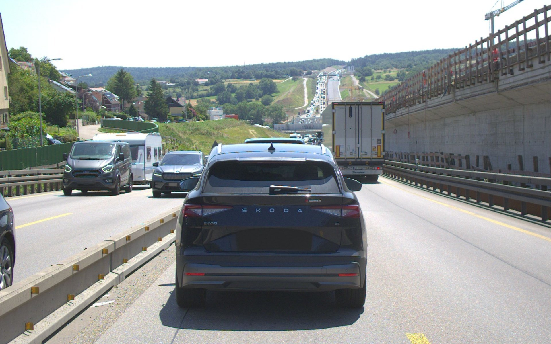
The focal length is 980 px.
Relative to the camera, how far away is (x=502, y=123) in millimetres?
44287

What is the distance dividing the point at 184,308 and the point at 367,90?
3956 cm

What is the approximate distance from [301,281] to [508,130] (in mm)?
36200

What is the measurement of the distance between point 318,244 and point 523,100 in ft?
105

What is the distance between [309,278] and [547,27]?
25002 mm

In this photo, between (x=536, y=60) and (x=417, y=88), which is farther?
(x=417, y=88)

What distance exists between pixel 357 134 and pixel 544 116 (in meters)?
12.7

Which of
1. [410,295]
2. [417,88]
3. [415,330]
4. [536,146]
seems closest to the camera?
[415,330]

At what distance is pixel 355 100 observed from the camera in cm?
4783

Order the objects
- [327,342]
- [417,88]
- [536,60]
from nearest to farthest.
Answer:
[327,342]
[536,60]
[417,88]

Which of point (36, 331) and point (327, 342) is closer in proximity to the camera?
point (36, 331)

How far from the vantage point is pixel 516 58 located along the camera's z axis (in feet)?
117

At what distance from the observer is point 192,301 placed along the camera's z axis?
8985 mm

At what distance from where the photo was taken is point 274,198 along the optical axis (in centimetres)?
846

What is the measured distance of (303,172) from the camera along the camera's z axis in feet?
28.9

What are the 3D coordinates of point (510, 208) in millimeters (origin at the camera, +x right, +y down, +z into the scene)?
(6292, 1056, 26160)

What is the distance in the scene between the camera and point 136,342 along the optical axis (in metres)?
7.96

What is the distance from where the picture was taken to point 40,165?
138 feet

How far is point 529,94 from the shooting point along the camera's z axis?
36.1 meters

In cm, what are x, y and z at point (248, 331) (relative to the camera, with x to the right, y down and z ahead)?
(-22, 140, 846)

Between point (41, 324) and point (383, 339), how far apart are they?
9.08 ft

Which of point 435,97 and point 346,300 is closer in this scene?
point 346,300

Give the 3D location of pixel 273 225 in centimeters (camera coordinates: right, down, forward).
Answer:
(0, 49, 839)
